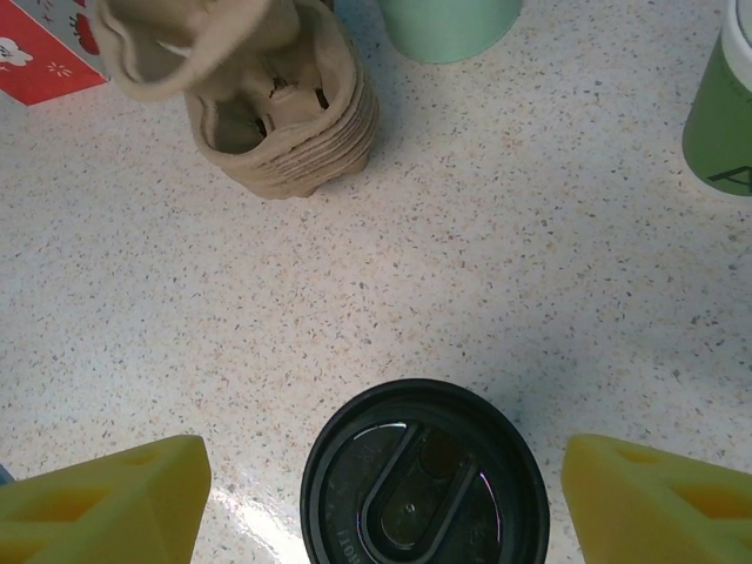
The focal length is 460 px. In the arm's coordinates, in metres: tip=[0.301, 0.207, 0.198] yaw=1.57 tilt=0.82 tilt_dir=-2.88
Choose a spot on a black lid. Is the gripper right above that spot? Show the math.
Black lid: at (423, 482)
Where the gripper would land: (436, 452)
Gap right in the image ≈ -0.006 m
Gap up in the image ≈ -0.010 m
Image right, in the arm's axes = (cos(yaw), sin(yaw)) = (cos(1.57), sin(1.57)) = (0.001, 1.000)
Image up, in the arm's axes = (-sin(yaw), cos(yaw)) = (-1.000, 0.001)
Move = gap right × image right + gap up × image up = -0.006 × (0.001, 1.000) + (-0.010) × (-1.000, 0.001) = (0.010, -0.006) m
Target = tip + move = (0.301, 0.207) + (0.010, -0.006) = (0.311, 0.201) m
Distance to move = √(0.010² + (-0.006)²) = 0.012 m
Lined up (within 0.02 m)? 0.012 < 0.02, so yes
